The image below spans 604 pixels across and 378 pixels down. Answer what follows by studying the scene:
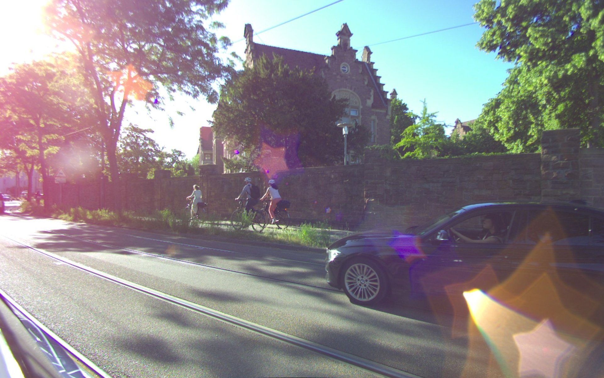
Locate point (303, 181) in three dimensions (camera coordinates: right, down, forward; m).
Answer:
(0.25, -0.25, 12.43)

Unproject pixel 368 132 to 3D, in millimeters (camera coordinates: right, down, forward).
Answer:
(4487, -3387, 19874)

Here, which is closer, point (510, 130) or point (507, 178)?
point (507, 178)

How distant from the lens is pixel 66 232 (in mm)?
13098

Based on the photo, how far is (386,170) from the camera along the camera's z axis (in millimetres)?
10258

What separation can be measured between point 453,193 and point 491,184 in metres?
0.96

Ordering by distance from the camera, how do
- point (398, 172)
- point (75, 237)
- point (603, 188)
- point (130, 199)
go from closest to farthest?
point (603, 188) < point (398, 172) < point (75, 237) < point (130, 199)

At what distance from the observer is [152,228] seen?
42.0 ft

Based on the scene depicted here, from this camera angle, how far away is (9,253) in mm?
8206

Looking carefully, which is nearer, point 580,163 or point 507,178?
point 580,163

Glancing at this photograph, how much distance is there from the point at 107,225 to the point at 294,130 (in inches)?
457

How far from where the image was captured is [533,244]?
12.2ft

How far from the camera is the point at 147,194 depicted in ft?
66.5

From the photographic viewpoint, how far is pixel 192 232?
1104 centimetres

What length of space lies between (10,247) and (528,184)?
47.0ft

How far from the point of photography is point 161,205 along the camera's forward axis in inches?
756

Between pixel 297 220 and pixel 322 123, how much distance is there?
6.37m

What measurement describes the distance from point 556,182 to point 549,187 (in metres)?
0.17

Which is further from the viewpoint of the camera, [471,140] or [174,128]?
[471,140]

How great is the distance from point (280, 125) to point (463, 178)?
11560 mm

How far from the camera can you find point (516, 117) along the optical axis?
47.4ft

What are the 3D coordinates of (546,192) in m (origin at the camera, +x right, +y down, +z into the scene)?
(6.08, 0.12, 7.66)

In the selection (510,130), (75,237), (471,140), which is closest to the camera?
(75,237)
